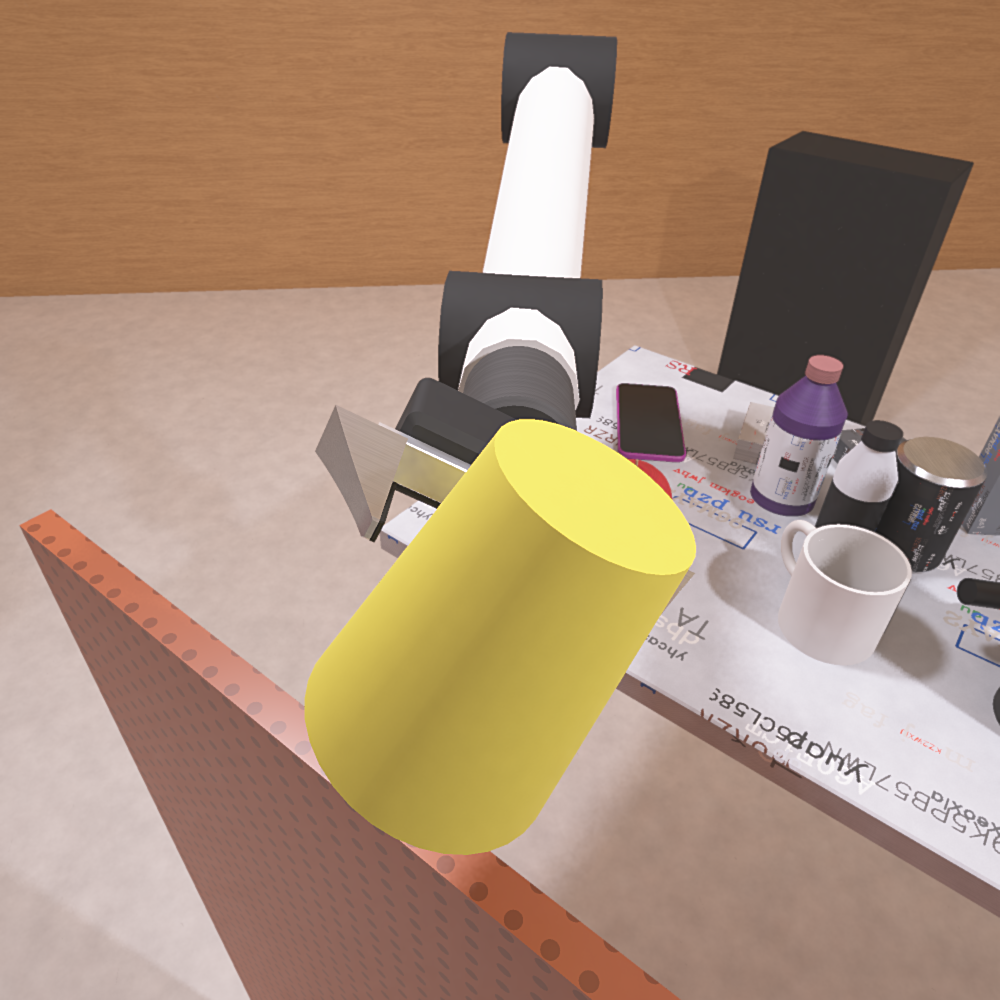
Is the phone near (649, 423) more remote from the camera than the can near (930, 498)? Yep.
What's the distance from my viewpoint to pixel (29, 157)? Looks like 110.8 inches.
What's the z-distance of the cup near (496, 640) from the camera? Somewhere near 7.8 inches.
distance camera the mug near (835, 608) Around 23.7 inches.
